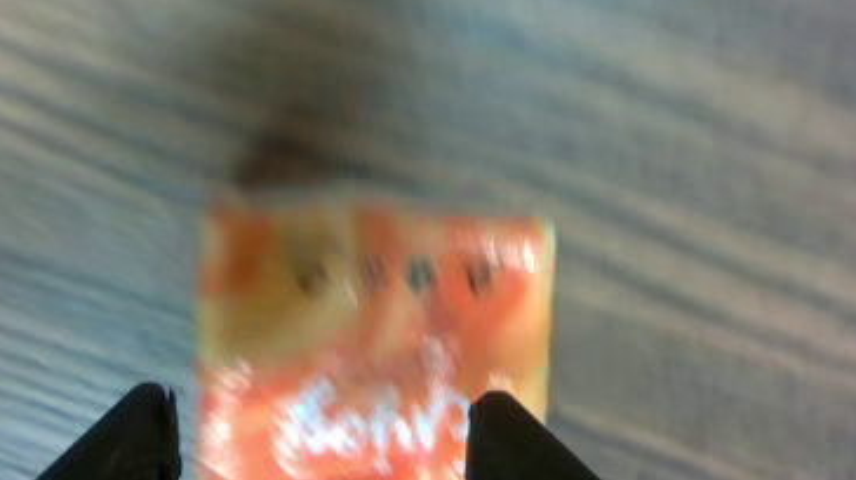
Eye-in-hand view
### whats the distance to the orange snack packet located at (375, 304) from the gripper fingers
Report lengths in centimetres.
2.0 centimetres

